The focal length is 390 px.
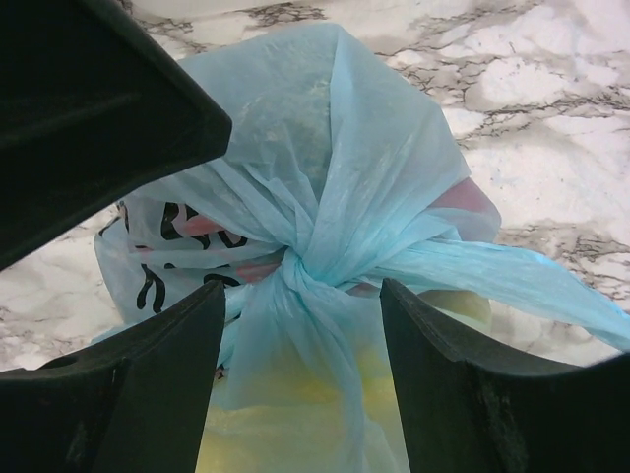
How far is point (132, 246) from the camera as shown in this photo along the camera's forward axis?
0.635 feet

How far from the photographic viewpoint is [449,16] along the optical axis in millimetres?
329

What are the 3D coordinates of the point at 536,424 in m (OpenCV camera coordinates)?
(0.029, 0.024, 0.050)

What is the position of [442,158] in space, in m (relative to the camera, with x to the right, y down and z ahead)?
(0.056, -0.036, 0.173)

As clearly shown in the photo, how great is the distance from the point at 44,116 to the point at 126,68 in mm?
17

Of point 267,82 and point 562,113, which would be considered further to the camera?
point 562,113

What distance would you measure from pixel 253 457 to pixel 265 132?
0.515 feet

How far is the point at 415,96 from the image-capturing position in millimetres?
167

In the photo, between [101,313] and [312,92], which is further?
[101,313]

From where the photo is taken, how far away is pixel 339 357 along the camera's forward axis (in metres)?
0.15

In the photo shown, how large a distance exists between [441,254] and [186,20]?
0.32 metres

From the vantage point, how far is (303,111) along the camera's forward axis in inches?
6.10

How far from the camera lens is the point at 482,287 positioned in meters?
0.17

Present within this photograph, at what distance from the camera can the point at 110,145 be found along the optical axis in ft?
0.26

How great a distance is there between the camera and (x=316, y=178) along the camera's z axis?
0.15 meters

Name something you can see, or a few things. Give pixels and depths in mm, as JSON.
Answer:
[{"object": "fruits", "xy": [295, 424], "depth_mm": 176}, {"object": "knot", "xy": [295, 266], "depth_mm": 156}]

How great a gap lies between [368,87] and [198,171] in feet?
0.26

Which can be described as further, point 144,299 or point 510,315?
point 510,315
